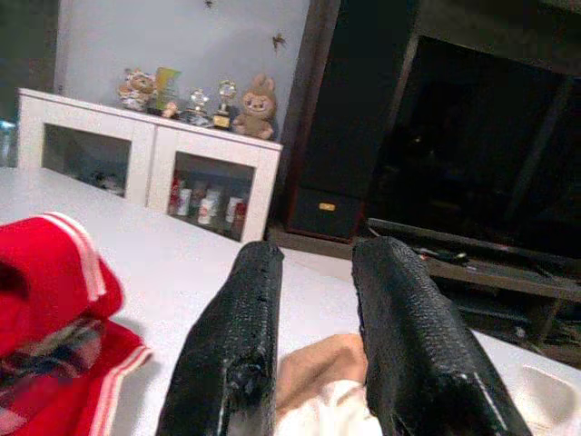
Is the camera more than 2 m away from the spot at (x=269, y=202)?
no
The spot at (x=137, y=169) is how far from the camera, in m?
1.078 m
Could you tell me how far apart the spot at (x=66, y=391) and the spot at (x=142, y=166) really are, in m?
0.918 m
